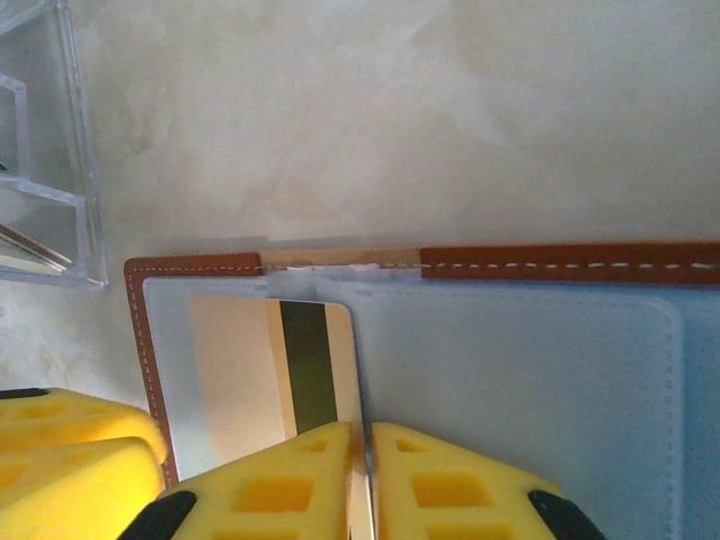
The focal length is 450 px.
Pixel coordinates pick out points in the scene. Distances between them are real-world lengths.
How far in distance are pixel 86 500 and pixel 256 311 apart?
0.167ft

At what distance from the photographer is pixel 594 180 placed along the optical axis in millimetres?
66

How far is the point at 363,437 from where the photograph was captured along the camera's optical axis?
93 mm

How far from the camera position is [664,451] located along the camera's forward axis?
6.2cm

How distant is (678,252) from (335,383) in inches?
2.56

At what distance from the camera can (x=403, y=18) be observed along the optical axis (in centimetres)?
7.8

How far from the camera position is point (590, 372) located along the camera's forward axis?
66 millimetres

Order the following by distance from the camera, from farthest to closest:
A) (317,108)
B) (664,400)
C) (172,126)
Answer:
(172,126) > (317,108) > (664,400)

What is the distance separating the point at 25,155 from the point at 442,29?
0.136 m

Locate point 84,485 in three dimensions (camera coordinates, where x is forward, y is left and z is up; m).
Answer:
(0.090, 0.056, -0.044)

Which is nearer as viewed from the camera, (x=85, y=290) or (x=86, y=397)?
(x=86, y=397)

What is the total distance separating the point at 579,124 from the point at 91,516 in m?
0.115

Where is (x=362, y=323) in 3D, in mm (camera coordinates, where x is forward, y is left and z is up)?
(89, 0, -11)

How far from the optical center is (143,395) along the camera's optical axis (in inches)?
6.42

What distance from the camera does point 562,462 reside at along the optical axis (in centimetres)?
7.1

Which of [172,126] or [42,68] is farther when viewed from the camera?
[42,68]

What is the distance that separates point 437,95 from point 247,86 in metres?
0.048

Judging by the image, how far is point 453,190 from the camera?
79 millimetres

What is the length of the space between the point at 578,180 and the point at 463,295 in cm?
2.5

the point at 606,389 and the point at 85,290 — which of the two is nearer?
the point at 606,389

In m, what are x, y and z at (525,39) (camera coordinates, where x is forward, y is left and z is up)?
(0.068, -0.025, 0.035)

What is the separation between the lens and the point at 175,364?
0.431 ft

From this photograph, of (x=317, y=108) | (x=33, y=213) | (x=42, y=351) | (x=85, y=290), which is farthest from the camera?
(x=42, y=351)
